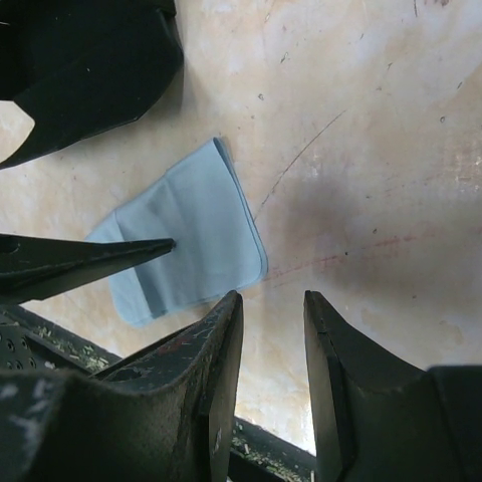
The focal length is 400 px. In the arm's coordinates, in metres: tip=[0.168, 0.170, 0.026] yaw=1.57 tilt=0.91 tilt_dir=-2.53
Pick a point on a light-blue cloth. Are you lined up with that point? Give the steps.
Light-blue cloth: at (195, 206)
Spot straight below the gripper: (303, 286)
Offset right in the picture ≈ -0.063 m
Offset up in the picture ≈ 0.031 m
Picture right, in the arm's axes = (cos(yaw), sin(yaw)) = (cos(1.57), sin(1.57)) = (0.001, 1.000)
Picture up, in the arm's axes = (-sin(yaw), cos(yaw)) = (-1.000, 0.001)
Move = offset right × picture right + offset up × picture up = -0.063 × (0.001, 1.000) + 0.031 × (-1.000, 0.001) = (-0.031, -0.063) m
Goal = tip + move = (0.168, 0.170) + (-0.031, -0.063) = (0.137, 0.107) m
Distance to move = √((-0.031)² + (-0.063)²) = 0.070 m
Lined up (within 0.02 m)? 0.070 ≥ 0.02, so no
